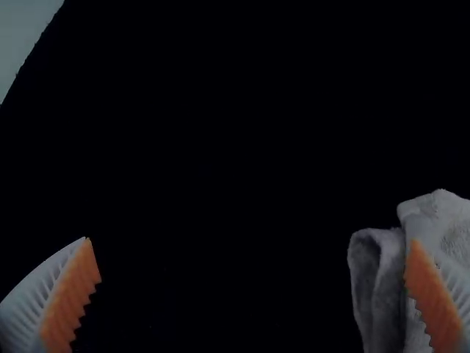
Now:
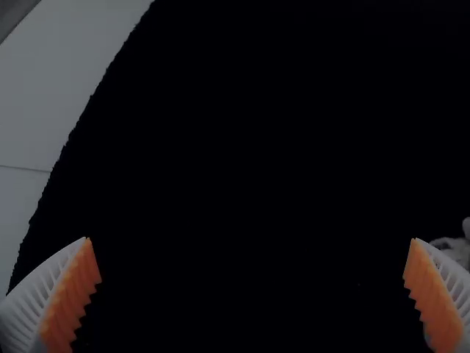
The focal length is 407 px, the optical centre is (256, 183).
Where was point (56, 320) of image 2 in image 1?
on the gripper
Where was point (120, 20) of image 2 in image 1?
[37, 22]
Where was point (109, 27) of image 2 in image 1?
[26, 30]
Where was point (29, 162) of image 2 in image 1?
out of view
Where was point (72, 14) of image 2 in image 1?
out of view
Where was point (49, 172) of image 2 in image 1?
out of view
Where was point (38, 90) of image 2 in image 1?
out of view
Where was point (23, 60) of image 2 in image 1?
out of view
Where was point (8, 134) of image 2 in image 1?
out of view
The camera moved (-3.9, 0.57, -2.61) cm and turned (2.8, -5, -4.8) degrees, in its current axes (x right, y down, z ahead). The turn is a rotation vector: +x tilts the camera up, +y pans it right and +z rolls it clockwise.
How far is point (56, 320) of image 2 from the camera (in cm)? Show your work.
Match in image 1: it moves with the camera, so can't triangulate
Depth ≈ 8.8 cm
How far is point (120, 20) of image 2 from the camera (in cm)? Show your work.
Match in image 1: (37, 22)
Lens distortion: too large to triangulate
Depth ≈ 39.3 cm
